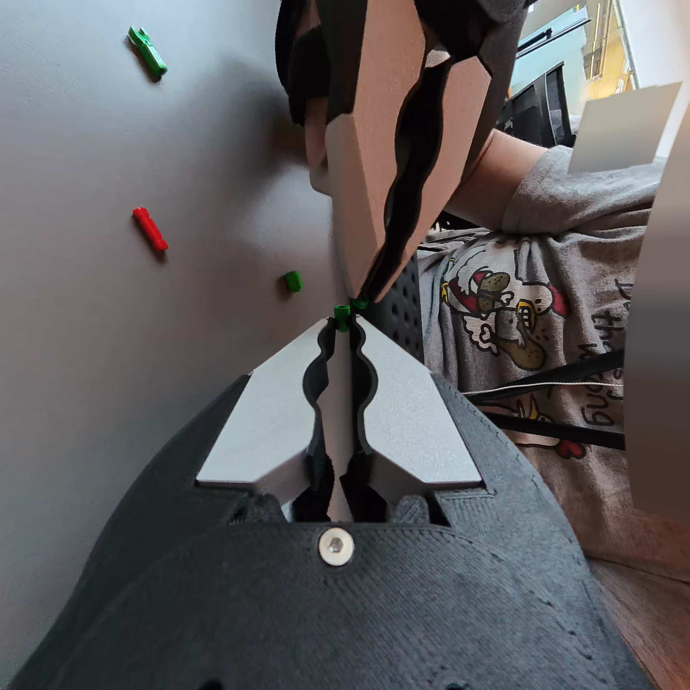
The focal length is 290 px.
In camera coordinates, the red pin near x=150, y=228 has a depth of 106 millimeters.
For the small dark green peg near x=341, y=314 versus the small green stud near x=293, y=280, closer to the camera is the small dark green peg.
The grey table near x=112, y=336 sits 96 millimeters from the camera.
Looking through the camera, pixel x=226, y=456 is about 70 millimeters away.
Of pixel x=134, y=538 and pixel x=577, y=532, the camera is closer to pixel x=134, y=538.
Pixel x=63, y=55 and pixel x=628, y=2 differ in depth, and the closer of them is pixel x=63, y=55.
